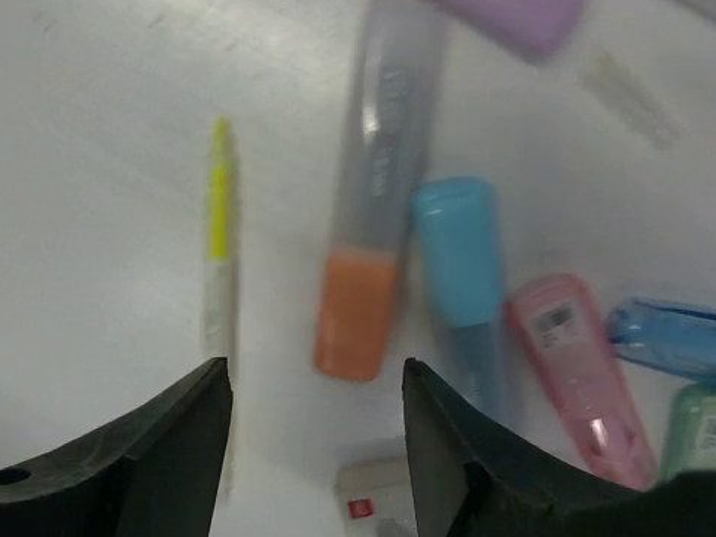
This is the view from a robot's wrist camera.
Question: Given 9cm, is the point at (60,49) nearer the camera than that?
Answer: no

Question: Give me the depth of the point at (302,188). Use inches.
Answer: approx. 8in

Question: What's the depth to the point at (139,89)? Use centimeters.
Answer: approx. 19cm

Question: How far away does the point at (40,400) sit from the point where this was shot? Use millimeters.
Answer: approx. 218mm

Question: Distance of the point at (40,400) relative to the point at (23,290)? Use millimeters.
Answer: approx. 44mm

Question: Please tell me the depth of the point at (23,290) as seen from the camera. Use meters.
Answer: approx. 0.21m

